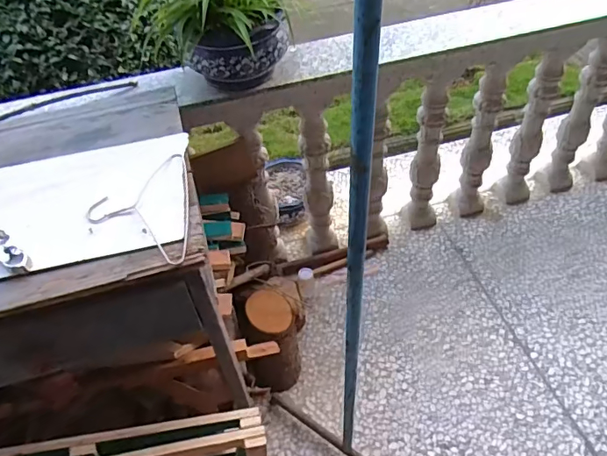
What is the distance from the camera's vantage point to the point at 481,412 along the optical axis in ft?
4.518

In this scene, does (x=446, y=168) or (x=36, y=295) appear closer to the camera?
(x=36, y=295)

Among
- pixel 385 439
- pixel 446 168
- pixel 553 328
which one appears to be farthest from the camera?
pixel 446 168

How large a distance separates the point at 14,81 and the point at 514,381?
187.2 centimetres

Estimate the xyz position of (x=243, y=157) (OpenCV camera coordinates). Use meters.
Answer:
(-0.165, -0.194, 1.334)

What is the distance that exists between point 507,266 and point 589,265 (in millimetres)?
273

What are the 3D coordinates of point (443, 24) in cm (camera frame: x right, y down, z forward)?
(37.4, -54.3, 130.1)

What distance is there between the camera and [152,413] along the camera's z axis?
130.0 centimetres

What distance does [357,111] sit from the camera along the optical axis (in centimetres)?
49.8

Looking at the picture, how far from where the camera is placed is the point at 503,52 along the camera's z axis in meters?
1.431

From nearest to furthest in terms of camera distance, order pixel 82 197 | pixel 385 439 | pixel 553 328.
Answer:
pixel 82 197 → pixel 385 439 → pixel 553 328

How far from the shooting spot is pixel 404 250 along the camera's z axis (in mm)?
1758

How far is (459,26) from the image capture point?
1293mm

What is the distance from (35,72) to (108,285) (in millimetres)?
1230

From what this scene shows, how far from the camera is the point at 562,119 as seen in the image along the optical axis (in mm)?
1739

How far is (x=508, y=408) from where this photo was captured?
1382 mm

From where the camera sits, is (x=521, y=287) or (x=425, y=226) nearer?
(x=521, y=287)

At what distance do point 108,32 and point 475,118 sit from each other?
1295 mm

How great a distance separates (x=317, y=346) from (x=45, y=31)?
138.7cm

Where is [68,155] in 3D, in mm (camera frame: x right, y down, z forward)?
(-478, -147, 991)

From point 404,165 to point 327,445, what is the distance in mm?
1134

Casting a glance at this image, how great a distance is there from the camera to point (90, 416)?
123.7 cm

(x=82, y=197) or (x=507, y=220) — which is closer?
(x=82, y=197)
